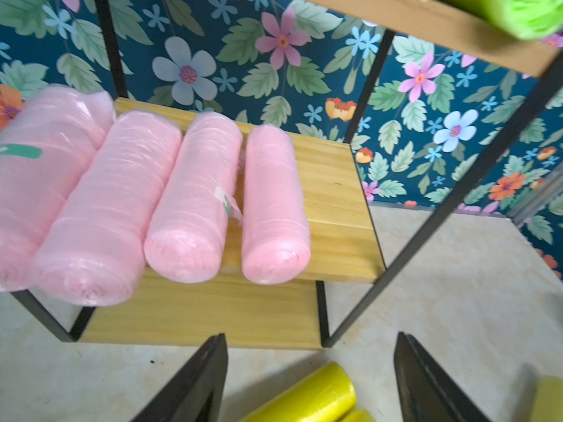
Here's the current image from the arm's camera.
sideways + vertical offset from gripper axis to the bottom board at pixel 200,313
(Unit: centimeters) left: 14.6 and down: 17.3
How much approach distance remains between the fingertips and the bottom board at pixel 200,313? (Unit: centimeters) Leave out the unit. 16.6
